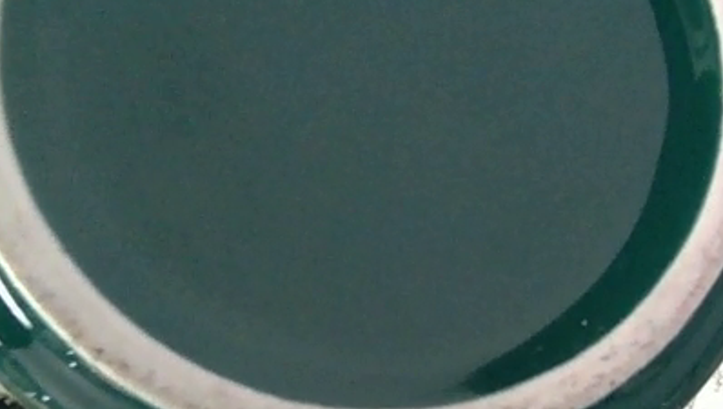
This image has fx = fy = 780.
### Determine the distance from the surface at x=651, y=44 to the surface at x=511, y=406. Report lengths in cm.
4.4 centimeters

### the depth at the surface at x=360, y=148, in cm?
8.2 centimeters

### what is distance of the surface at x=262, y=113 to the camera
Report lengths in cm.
8.3 centimeters

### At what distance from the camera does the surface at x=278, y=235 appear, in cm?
7.9 centimeters

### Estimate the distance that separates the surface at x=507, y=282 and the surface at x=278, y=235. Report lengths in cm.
2.3 centimeters

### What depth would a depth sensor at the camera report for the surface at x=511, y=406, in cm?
6.7 centimeters

